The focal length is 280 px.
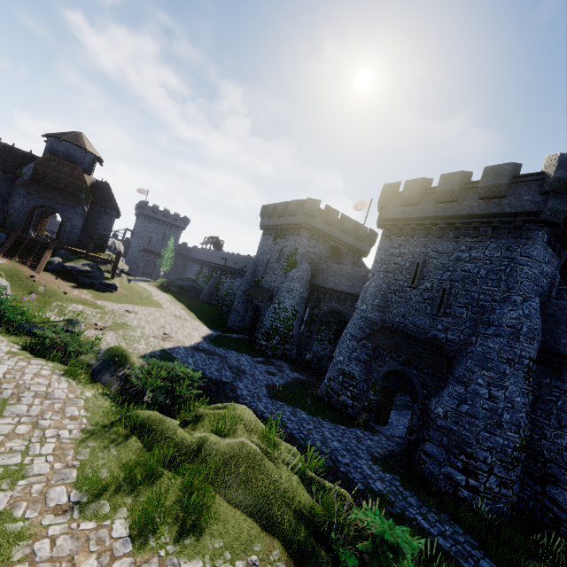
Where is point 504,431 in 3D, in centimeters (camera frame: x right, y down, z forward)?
(1012, 676, 1298)

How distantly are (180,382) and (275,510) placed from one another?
19.2ft

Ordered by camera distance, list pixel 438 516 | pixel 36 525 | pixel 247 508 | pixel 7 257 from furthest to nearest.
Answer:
pixel 7 257 → pixel 438 516 → pixel 247 508 → pixel 36 525

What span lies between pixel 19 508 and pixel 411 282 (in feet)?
64.6

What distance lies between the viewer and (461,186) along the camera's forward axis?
17.3 metres

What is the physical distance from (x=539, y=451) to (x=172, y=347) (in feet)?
72.9

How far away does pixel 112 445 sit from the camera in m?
6.50

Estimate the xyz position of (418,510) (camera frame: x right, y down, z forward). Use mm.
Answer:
(5488, 9230, 11516)

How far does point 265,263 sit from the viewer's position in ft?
118

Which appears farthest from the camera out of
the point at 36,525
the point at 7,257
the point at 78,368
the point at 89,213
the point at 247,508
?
the point at 89,213

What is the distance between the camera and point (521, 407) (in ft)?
42.8

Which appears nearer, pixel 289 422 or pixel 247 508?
pixel 247 508

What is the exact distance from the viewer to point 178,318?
3156cm

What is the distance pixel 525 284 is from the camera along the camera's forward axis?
14.2m

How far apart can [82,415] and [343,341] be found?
673 inches

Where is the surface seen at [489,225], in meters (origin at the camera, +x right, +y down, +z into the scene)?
(11.74, -3.31, 16.16)

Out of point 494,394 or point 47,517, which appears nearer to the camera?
point 47,517

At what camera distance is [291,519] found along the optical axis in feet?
19.0

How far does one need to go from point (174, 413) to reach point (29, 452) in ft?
13.4

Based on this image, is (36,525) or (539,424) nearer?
(36,525)

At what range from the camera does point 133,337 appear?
20547mm

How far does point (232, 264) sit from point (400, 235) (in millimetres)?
34931

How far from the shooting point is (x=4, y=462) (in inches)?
207
